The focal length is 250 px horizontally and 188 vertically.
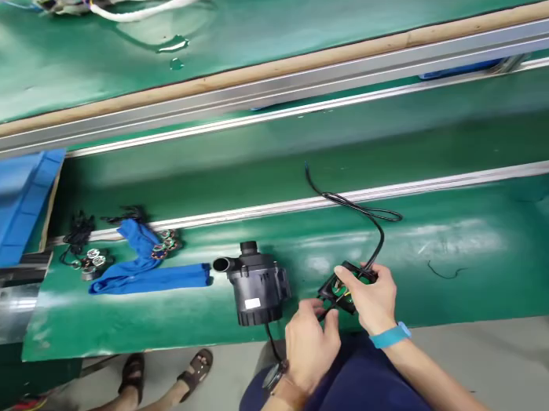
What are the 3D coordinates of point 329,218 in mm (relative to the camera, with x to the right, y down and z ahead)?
(148, 42, 642)

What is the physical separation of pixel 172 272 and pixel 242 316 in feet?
0.96

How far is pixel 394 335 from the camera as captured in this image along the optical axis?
1.195ft

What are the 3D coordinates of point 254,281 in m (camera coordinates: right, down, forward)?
(-0.040, 0.211, 0.541)

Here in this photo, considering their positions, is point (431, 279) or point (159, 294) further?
point (159, 294)

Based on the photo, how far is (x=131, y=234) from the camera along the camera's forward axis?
78.7 centimetres

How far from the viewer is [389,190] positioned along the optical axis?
63.4 centimetres

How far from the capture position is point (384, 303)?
0.38 meters

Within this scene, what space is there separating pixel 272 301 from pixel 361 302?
0.736ft

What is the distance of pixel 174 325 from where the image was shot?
675 mm

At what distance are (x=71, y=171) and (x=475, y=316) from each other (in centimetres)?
137.8

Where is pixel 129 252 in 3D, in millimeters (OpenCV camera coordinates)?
(-424, 183, 769)

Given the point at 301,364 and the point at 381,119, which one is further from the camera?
the point at 381,119

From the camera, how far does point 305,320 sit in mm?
392

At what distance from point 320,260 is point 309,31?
57.5 centimetres

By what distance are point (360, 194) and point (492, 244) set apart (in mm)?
336

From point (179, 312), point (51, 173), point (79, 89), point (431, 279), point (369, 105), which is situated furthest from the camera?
point (51, 173)

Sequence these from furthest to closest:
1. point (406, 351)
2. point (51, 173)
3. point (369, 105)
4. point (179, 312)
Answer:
point (51, 173) > point (369, 105) > point (179, 312) > point (406, 351)

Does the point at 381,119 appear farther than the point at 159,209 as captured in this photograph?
No

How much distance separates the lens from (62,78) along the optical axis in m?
0.28

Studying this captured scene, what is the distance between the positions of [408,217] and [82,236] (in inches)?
39.39

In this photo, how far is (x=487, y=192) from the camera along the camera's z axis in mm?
601

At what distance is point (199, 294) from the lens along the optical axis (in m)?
0.68
